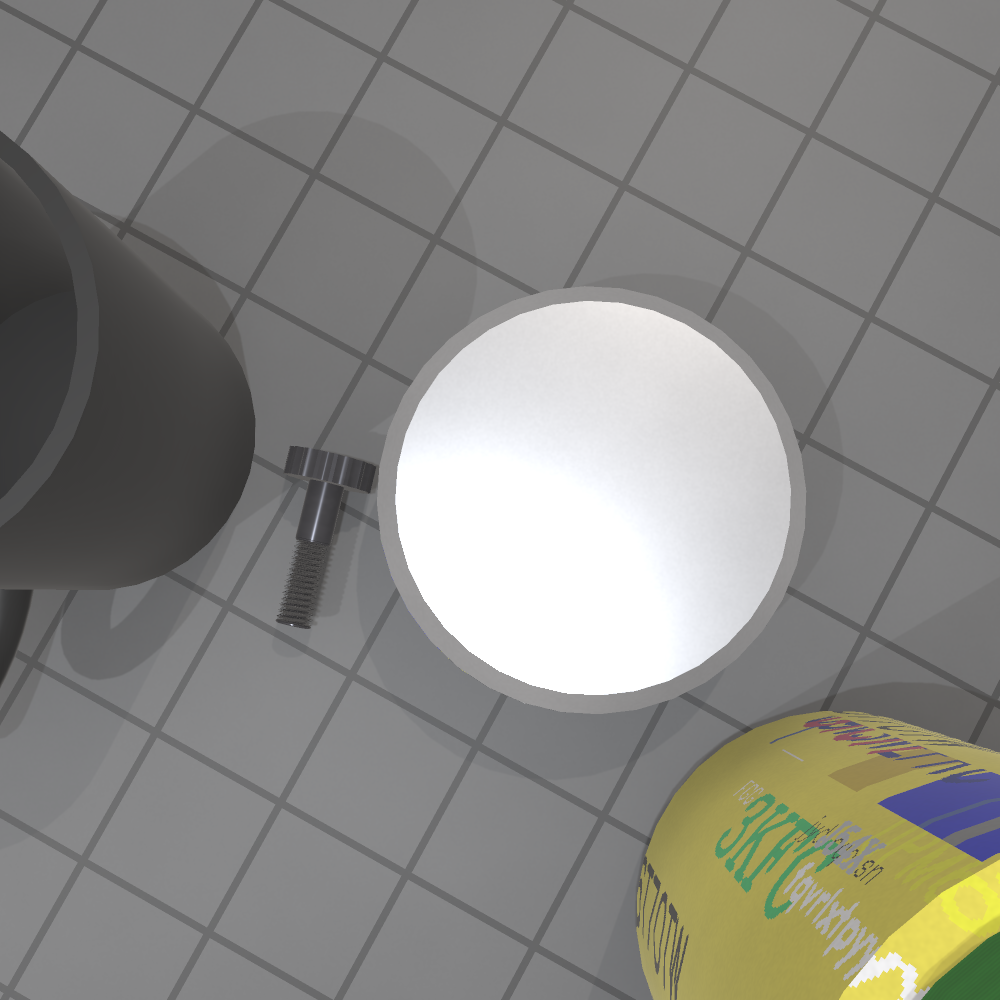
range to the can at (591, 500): 22.7 centimetres.
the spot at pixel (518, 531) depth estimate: 22.7 centimetres.
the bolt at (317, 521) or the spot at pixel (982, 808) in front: The spot at pixel (982, 808).
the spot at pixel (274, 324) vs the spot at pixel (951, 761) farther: The spot at pixel (274, 324).
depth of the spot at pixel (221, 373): 23.6 centimetres.
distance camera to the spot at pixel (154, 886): 25.6 centimetres.
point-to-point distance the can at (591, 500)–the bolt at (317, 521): 6.1 centimetres.
